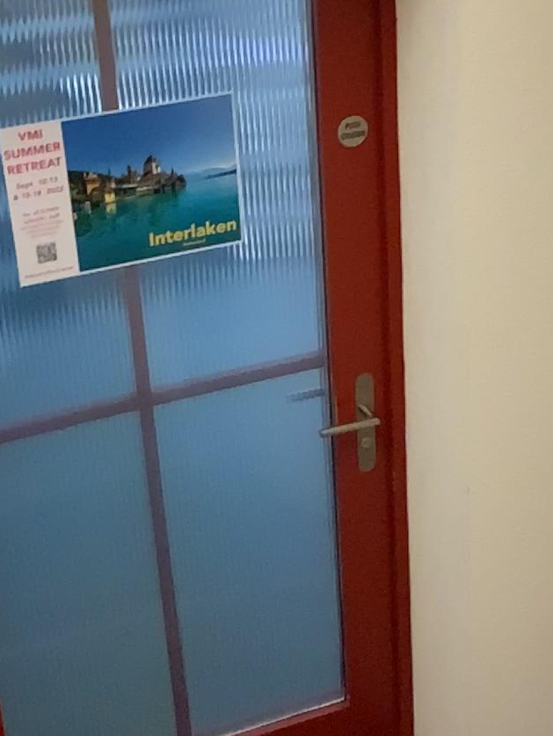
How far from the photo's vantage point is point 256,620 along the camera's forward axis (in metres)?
3.09

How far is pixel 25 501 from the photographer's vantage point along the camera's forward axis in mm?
2717

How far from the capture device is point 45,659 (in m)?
2.97

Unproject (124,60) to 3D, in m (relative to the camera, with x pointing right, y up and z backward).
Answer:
(-0.26, 0.53, -2.38)

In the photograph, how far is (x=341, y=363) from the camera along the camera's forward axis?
9.21 ft

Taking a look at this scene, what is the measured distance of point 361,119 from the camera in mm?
2536

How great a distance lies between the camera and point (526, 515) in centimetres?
269

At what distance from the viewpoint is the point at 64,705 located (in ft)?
10.7

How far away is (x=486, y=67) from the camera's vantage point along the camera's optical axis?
2207 mm

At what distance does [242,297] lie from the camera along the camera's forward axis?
268cm

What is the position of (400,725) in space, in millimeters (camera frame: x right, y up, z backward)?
(282, -809, -3267)

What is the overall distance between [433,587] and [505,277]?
68cm

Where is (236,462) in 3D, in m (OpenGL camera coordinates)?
(-0.08, -0.19, -2.85)
